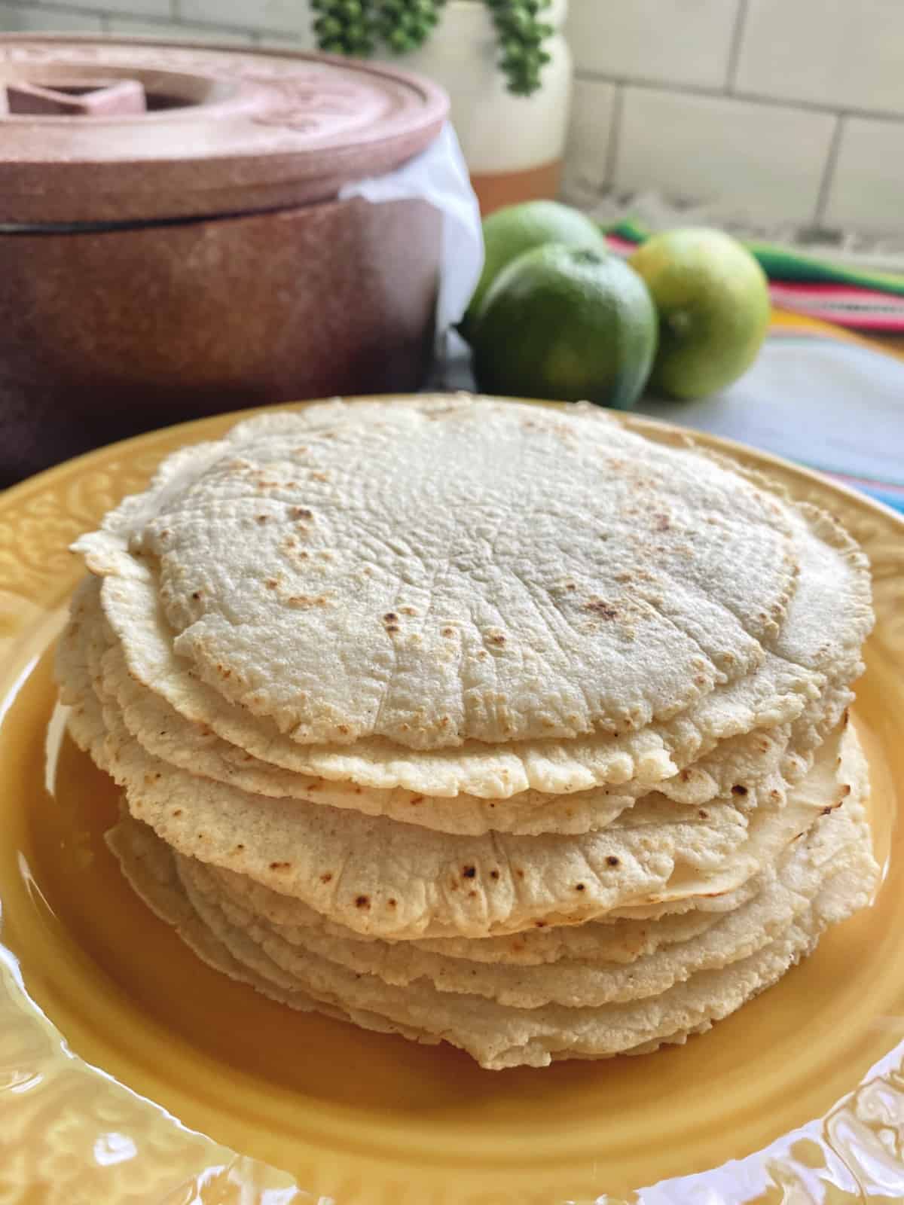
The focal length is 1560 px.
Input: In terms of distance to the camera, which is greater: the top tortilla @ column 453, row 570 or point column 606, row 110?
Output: Point column 606, row 110, I'd say.
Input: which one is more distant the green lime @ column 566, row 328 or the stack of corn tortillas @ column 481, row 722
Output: The green lime is the farther one.
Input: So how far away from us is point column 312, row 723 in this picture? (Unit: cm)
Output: Somewhere near 29.6cm.
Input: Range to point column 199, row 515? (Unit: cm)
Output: That's 33.5cm.
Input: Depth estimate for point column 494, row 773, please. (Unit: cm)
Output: Close to 29.2cm.
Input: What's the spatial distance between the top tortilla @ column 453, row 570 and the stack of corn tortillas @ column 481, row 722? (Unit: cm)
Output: Close to 3.8cm.
